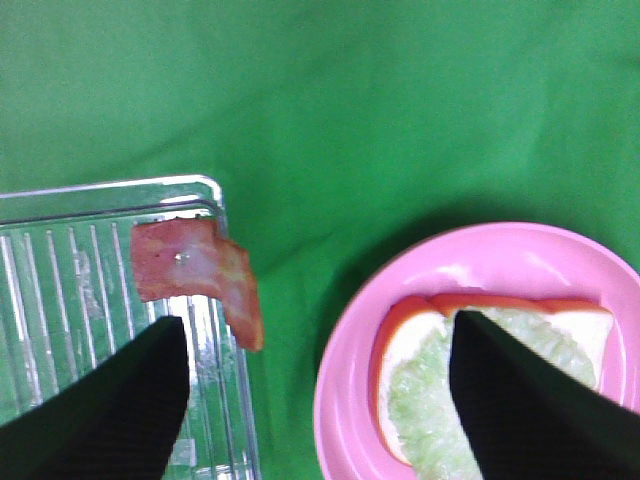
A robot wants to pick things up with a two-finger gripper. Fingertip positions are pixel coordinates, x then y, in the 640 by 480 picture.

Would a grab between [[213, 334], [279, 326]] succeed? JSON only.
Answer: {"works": true}

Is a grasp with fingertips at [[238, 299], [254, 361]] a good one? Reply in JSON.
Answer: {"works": false, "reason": "finger_hits_object"}

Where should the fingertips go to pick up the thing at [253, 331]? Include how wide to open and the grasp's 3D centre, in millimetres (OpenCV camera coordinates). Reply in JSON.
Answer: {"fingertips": [[196, 289], [284, 277]], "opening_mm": 39, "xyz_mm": [-34, 29, 218]}

